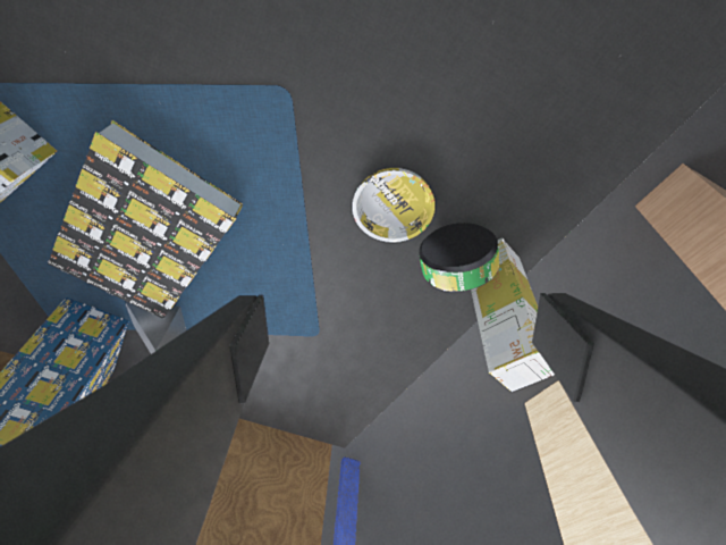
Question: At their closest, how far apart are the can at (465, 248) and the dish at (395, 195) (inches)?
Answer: 0.3 in

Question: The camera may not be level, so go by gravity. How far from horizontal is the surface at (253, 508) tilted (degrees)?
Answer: 90 degrees

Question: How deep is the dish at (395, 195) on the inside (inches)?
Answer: 0.6 in

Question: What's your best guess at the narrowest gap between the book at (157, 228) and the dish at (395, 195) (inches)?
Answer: 5.1 in

